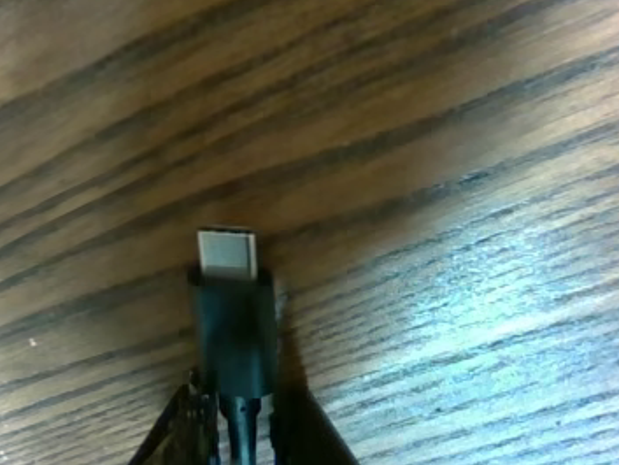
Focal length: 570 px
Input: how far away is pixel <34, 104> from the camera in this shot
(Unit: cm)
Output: From the lens, pixel <34, 104> is about 7.2 cm away.
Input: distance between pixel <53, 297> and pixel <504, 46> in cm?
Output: A string stretched from pixel <53, 297> to pixel <504, 46> would measure 7.3 cm.
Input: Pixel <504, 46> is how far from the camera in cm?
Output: The image puts pixel <504, 46> at a depth of 7.0 cm.
